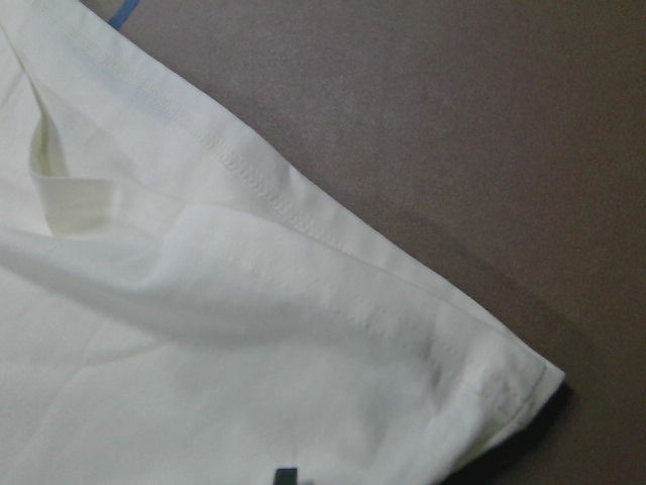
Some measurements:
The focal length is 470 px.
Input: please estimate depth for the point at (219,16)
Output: The camera is 23.3 centimetres from the point at (219,16).
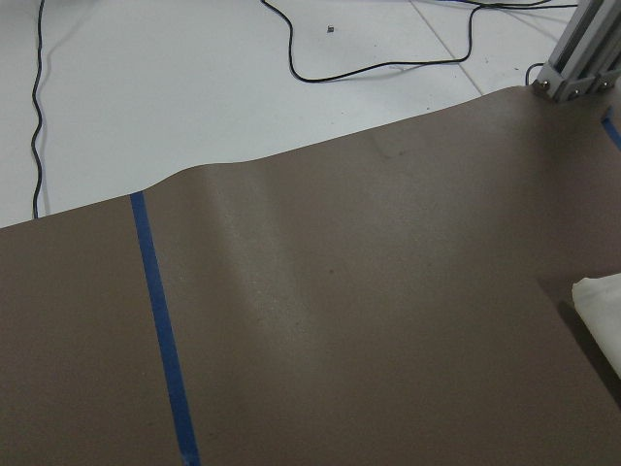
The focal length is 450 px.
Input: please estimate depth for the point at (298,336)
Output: The camera is 30.0 centimetres from the point at (298,336).
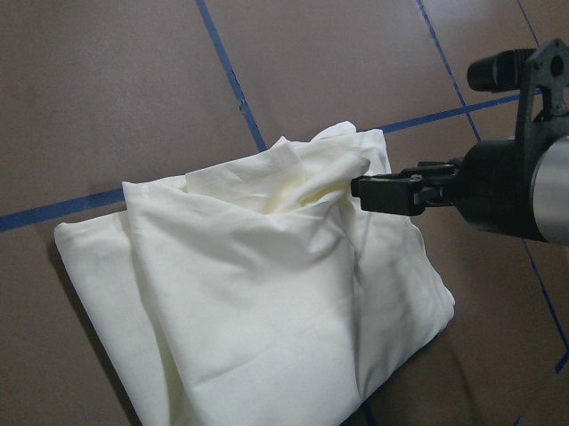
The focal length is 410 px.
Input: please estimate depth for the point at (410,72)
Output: The camera is 58.0 centimetres from the point at (410,72).
